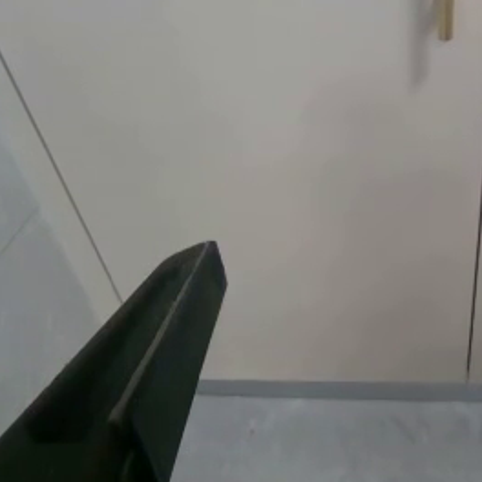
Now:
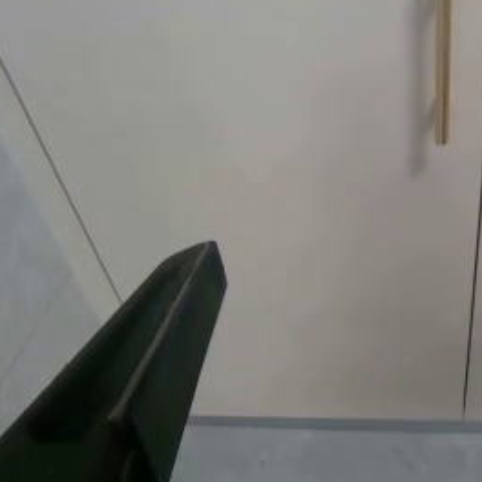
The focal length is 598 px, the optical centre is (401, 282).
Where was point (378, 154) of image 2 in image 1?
[372, 56]
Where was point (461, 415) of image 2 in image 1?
[464, 378]
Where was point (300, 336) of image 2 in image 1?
[288, 282]
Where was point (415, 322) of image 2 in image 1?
[414, 264]
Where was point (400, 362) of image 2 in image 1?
[398, 313]
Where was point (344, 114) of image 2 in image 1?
[332, 5]
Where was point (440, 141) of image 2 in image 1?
[441, 38]
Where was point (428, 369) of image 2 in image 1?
[428, 321]
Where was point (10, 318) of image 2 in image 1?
out of view
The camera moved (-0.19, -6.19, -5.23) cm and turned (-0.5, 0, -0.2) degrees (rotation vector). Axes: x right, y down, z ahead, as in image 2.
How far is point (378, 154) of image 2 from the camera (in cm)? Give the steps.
In image 1: (372, 56)
Lens distortion: small
Corrected for the turn = (372, 56) rotated by (0.5, 0, 0.2) degrees = (373, 50)
Parallax in y = 50 - 154 = -104 px
Pixels from centre = 50 - 282 = -232 px
Depth = (focal length × move down - pixels from centre × move ahead) / parallax = (598 × (-6.19) - (-232) × (-5.23)) / (-104) = (-3701.62 - 1213.36) / (-104) = -4914.98 / (-104) = 47.3 cm
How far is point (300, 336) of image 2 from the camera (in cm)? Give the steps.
In image 1: (288, 282)
Lens distortion: small
Corrected for the turn = (288, 282) rotated by (0.5, 0, 0.2) degrees = (288, 276)
Parallax in y = 276 - 336 = -60 px
Pixels from centre = 276 - 282 = -6 px
Depth = (focal length × move down - pixels from centre × move ahead) / parallax = (598 × (-6.19) - (-6) × (-5.23)) / (-60) = (-3701.62 - 31.38) / (-60) = -3733 / (-60) = 62.2 cm
